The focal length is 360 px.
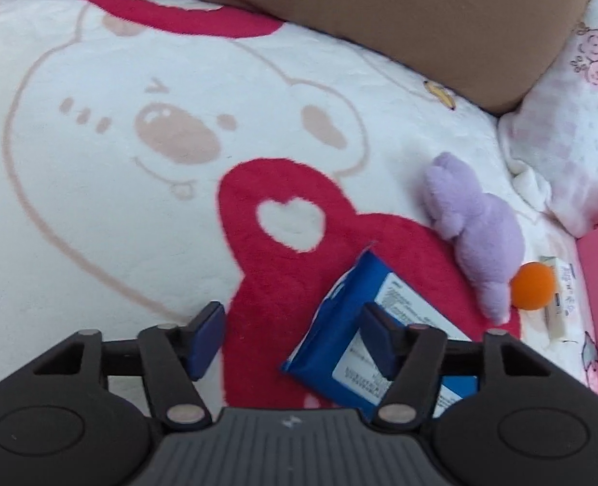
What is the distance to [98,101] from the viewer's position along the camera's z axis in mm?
172

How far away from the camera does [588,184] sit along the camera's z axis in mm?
306

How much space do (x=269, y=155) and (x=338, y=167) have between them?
0.047 metres

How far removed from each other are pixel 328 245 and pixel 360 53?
198 mm

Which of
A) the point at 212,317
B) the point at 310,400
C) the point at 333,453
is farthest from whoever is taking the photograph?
the point at 310,400

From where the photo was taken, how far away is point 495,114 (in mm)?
367

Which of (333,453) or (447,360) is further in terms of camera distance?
(447,360)

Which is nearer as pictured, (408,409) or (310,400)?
(408,409)

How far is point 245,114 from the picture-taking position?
0.691ft

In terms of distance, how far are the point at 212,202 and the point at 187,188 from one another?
1.5 centimetres

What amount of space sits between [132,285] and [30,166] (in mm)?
83

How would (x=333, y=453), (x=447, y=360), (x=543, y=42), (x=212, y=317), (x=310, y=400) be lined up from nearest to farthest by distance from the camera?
1. (x=333, y=453)
2. (x=447, y=360)
3. (x=212, y=317)
4. (x=310, y=400)
5. (x=543, y=42)

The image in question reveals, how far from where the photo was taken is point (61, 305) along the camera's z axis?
126 mm

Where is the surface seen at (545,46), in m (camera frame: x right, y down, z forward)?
(0.269, -0.207, 0.277)

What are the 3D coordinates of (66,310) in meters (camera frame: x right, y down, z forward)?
(-0.097, 0.030, 0.126)

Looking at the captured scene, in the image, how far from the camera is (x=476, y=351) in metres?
0.092

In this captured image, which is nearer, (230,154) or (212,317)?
(212,317)

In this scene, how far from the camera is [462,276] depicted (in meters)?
0.235

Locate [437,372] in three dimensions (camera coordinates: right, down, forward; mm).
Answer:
(33, 31, 77)

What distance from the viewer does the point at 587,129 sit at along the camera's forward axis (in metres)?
0.287

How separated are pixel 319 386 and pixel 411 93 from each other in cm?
26.4

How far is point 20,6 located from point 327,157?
0.269 metres

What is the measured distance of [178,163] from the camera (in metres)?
0.179
